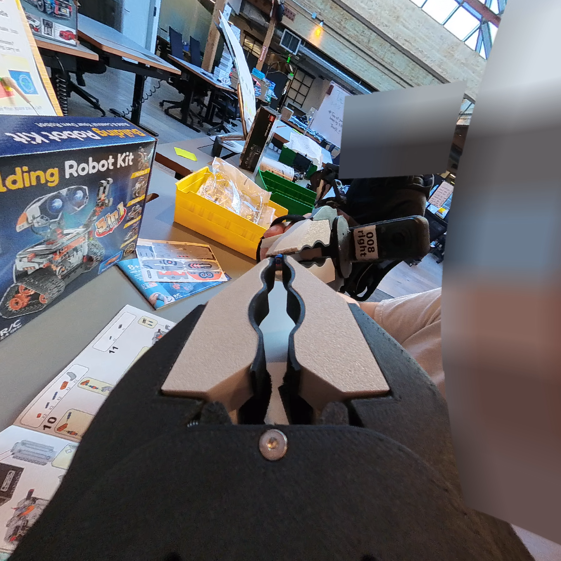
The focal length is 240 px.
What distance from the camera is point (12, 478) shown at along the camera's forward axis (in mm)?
203

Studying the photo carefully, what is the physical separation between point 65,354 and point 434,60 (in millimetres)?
7078

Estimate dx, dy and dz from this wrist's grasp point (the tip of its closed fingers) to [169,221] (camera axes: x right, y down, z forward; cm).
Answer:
(-28.3, -13.5, 44.7)

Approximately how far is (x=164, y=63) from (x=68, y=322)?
3.222 meters

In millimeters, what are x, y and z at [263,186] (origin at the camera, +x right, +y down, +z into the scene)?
(-55, -312, 779)

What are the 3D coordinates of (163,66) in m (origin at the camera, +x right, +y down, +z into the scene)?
(-1.141, -2.084, 2.289)

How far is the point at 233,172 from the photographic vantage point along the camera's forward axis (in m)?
0.680

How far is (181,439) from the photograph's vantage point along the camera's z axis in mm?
51

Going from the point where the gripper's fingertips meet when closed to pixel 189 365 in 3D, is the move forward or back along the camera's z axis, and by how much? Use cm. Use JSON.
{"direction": "back", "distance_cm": 8.1}

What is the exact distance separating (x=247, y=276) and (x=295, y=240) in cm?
8.4

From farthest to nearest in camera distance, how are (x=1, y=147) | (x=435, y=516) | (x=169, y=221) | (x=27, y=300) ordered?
(x=169, y=221) → (x=27, y=300) → (x=1, y=147) → (x=435, y=516)

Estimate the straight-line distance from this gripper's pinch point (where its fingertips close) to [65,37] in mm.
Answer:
2358

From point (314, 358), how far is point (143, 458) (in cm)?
4.8

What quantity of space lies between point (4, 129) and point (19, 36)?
21.1 cm

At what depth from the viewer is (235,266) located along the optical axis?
58.9 cm

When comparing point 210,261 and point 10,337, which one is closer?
point 10,337

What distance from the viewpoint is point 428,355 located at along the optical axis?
1.122 feet

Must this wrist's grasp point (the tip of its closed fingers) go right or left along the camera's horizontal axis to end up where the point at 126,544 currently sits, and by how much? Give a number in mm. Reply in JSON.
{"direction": "left", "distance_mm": 25}

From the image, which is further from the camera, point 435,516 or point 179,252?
point 179,252

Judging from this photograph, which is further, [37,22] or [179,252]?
[37,22]

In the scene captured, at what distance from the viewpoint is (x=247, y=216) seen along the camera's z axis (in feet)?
2.265

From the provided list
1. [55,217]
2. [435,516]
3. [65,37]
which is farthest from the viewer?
[65,37]

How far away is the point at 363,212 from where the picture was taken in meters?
1.021

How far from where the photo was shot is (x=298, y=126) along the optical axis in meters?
3.539

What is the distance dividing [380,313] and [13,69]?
627mm

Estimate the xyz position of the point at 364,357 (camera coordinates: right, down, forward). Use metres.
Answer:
(0.026, 0.024, 0.073)

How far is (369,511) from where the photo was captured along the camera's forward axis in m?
0.041
